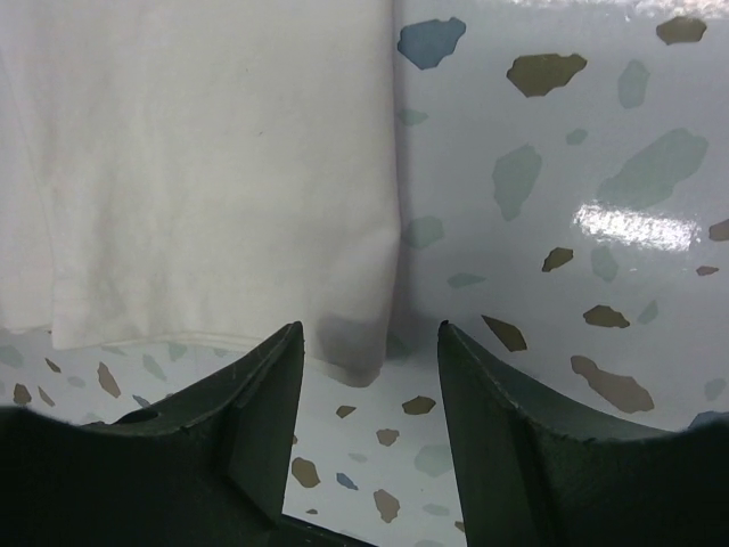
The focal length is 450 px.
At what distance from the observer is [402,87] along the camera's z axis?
131 millimetres

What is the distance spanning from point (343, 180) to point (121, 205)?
3.77 inches

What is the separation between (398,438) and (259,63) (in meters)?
0.149

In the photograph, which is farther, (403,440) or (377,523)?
(377,523)

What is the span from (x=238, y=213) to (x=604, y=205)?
0.121 meters

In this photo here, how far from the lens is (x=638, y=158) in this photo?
0.121 m

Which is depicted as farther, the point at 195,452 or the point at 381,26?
the point at 381,26

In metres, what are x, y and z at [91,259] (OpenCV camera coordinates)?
(-0.120, -0.009, 0.189)

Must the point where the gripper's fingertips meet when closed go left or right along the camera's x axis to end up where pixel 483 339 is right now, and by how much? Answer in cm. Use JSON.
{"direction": "right", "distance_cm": 4.0}

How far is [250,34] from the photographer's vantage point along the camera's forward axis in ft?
0.446

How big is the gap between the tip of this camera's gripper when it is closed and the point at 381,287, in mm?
17

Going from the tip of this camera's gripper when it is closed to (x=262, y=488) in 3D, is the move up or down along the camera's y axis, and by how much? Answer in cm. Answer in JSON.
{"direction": "down", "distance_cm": 2.7}

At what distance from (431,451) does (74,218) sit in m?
0.177

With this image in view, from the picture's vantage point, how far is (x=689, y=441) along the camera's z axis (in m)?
0.036

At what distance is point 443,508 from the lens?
19.5cm

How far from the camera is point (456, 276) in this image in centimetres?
15.0

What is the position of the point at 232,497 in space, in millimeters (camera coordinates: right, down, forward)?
(-24, 37, 76)

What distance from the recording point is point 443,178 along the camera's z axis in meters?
0.138

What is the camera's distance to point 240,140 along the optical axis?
0.151 meters

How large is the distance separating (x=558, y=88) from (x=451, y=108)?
0.095 feet

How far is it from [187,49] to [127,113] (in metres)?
0.035

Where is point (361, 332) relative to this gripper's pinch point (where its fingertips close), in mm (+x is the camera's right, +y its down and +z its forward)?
(-3, 1, 13)

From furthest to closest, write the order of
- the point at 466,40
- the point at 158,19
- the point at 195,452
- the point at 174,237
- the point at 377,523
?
the point at 377,523 → the point at 174,237 → the point at 158,19 → the point at 466,40 → the point at 195,452

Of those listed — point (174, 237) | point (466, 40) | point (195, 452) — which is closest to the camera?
point (195, 452)

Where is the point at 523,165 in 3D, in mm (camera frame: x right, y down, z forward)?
(43, -33, 130)

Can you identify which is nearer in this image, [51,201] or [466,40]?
[466,40]

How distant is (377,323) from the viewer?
0.160 m
